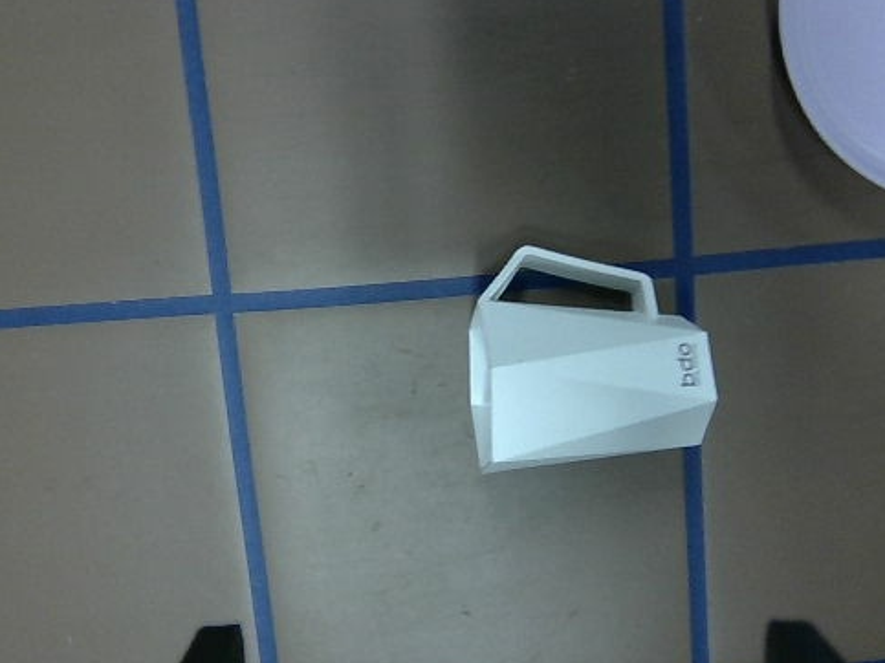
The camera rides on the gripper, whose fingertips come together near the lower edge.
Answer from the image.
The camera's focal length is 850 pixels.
Moving straight along its axis, the tool tip reaches the level of the thin handle at (583, 259) after 11 inches.
Centering the tool tip on the thin handle at (583, 259) calls for a sideways translation of 2 inches right.
